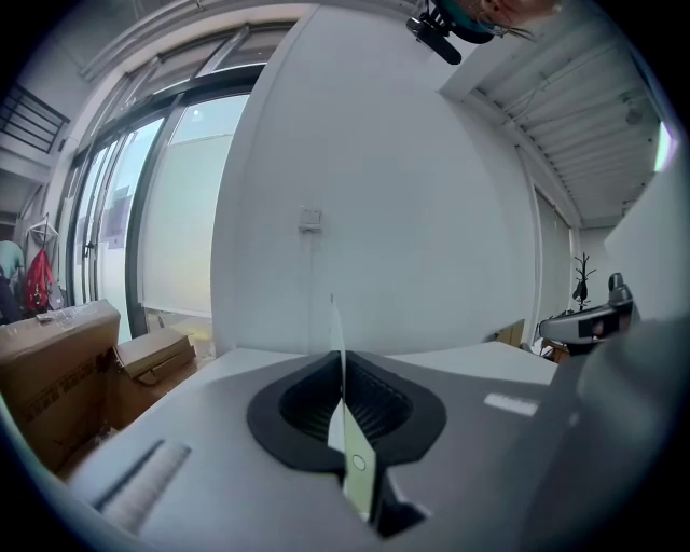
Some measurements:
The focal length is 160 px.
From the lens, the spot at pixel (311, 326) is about 0.602 m away.
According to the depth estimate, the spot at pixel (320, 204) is 0.603 m from the camera.
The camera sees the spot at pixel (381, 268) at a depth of 0.642 m.
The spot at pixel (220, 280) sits 0.525 m from the camera.
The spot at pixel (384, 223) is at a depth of 0.643 m.
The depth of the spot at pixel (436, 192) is 0.686 m.
